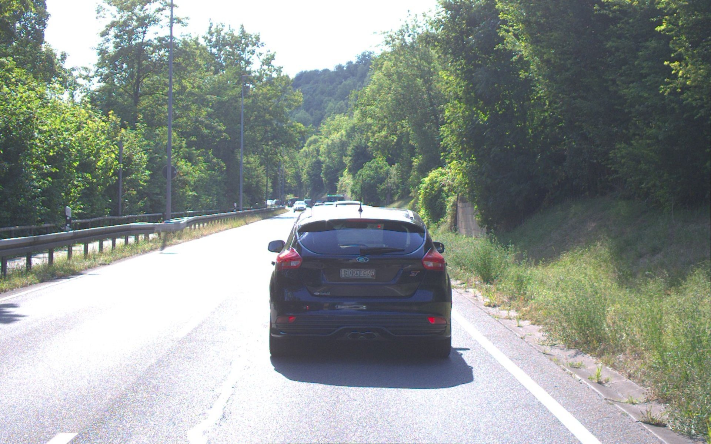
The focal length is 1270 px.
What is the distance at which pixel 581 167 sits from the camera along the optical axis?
104 feet

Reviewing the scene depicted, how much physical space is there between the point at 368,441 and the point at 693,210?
1748cm

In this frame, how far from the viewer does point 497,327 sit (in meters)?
15.4

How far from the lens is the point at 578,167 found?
3177 cm

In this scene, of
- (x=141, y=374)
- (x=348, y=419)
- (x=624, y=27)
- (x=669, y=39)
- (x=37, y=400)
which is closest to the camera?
(x=348, y=419)

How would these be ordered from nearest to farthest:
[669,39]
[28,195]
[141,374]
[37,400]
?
[37,400], [141,374], [669,39], [28,195]

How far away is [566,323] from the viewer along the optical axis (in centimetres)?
1381

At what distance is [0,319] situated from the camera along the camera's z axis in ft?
53.4

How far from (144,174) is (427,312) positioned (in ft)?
155

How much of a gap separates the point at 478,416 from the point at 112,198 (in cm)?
4261

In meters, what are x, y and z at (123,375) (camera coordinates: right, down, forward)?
(-2.01, 1.37, 11.12)

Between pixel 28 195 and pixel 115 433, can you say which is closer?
pixel 115 433

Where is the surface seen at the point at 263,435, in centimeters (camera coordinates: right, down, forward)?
(-59, 142, 833)

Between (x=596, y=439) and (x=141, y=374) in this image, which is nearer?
(x=596, y=439)

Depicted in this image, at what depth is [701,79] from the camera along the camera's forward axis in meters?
18.0

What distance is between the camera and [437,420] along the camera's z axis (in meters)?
9.01

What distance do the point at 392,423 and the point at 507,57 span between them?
26669mm

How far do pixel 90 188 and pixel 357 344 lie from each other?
32.1 meters

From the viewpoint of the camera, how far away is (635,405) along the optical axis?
32.1ft

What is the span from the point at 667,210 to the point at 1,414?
18.0 m

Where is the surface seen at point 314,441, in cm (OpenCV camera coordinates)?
(-24, 141, 799)

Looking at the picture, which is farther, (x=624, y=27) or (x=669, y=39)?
(x=624, y=27)

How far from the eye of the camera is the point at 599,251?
76.5 ft
